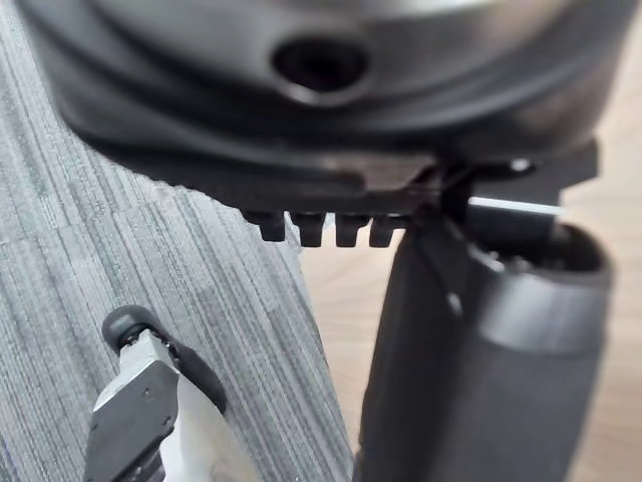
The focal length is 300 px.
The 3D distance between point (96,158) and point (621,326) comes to 59.6 centimeters.
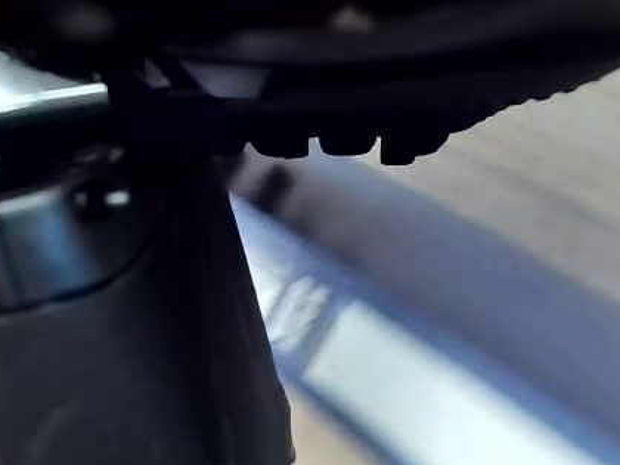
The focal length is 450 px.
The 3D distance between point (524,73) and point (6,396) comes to 7.6 centimeters.
